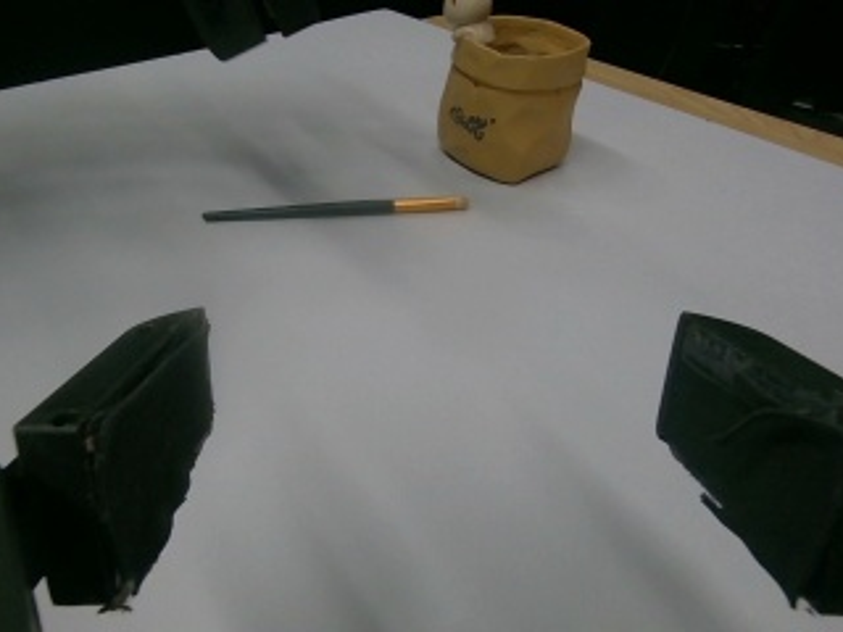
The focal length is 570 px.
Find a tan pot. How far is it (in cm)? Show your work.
Pixel: (512, 93)
Edge pixels: (446, 86), (573, 111)
Span in pixels = sqrt((573 - 446)**2 + (111 - 86)**2) = 129 px
Physical span ~ 7.6 cm
Depth = focal length * physical span / span in pixels = 570 * 7.6 / 129 = 33.6 cm
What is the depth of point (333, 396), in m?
0.234
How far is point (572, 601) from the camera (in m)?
0.171
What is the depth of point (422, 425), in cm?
22.2
